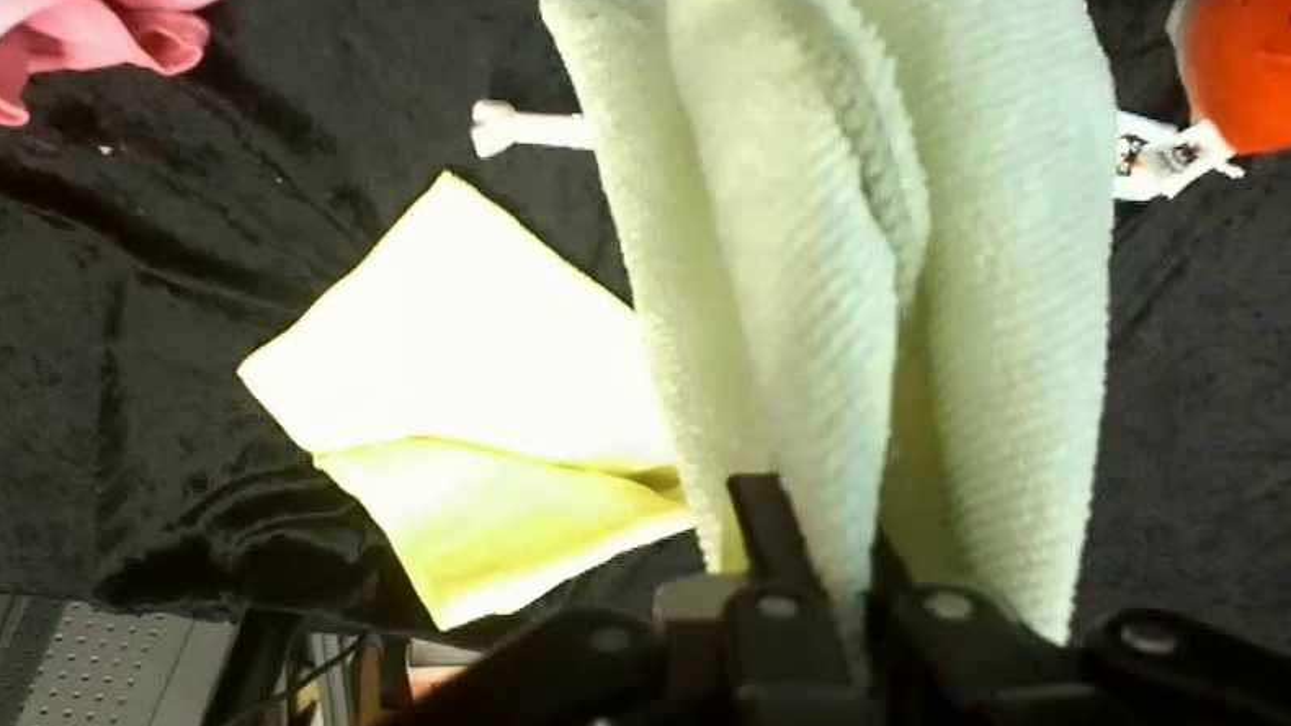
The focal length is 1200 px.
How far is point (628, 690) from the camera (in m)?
0.117
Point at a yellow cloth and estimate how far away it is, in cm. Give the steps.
Location: (451, 380)
Edges: (366, 259), (607, 558)
Size in pixels = √((607 - 366)² + (558 - 259)²) = 384 px
Actual size ≈ 18.0 cm
Depth = focal length · actual size / size in pixels = 1200 · 18.0 / 384 = 56.2 cm
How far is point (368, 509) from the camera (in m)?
0.579
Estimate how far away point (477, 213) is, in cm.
51.5
